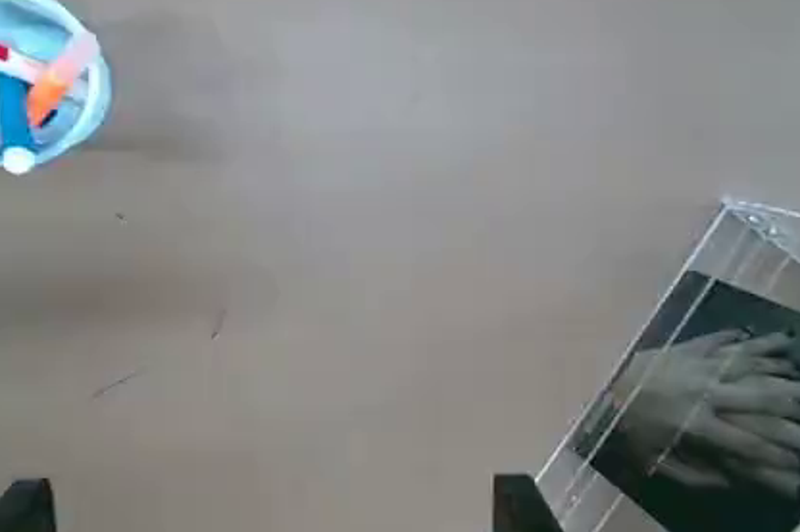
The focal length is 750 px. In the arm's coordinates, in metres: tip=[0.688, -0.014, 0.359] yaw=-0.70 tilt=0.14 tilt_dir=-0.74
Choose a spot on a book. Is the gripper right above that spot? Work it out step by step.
Book: pixel (745, 413)
Going straight down, the gripper lands at: (236, 239)
Error right in the picture ≈ 0.312 m
Error up in the picture ≈ -0.107 m
Picture right, in the arm's axes = (cos(yaw), sin(yaw)) = (cos(-0.70), sin(-0.70)) = (0.765, -0.644)
Picture up, in the arm's axes = (-sin(yaw), cos(yaw)) = (0.644, 0.765)
Move = error right · picture right + error up · picture up = 0.312 · (0.765, -0.644) + (-0.107) · (0.644, 0.765) = (0.170, -0.283) m
Goal = tip + move = (0.688, -0.014) + (0.170, -0.283) = (0.858, -0.297) m
Distance to move = √(0.170² + (-0.283)²) = 0.330 m
Lined up (within 0.02 m)? 0.330 ≥ 0.02, so no
